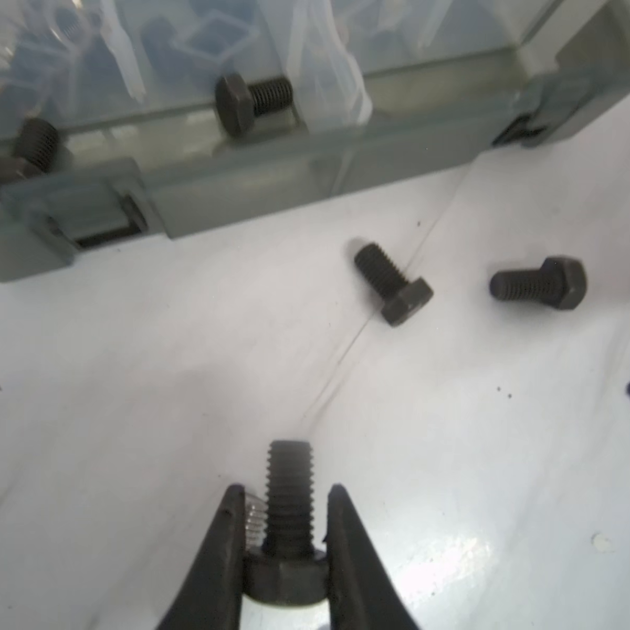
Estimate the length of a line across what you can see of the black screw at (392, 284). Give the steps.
Physical span ≈ 3.4 cm
Endpoints: (363, 248), (415, 312)
Apparent span = √((415 - 363)² + (312 - 248)²) = 82 px
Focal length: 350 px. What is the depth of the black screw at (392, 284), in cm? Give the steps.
Distance = focal length · physical span / apparent span = 350 · 3.4 / 82 = 14.5 cm
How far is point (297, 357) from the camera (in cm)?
15.2
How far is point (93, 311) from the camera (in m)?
0.15
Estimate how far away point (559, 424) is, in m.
0.16
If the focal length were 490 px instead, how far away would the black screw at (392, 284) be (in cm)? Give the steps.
Distance = focal length · physical span / apparent span = 490 · 3.4 / 82 = 20.3 cm
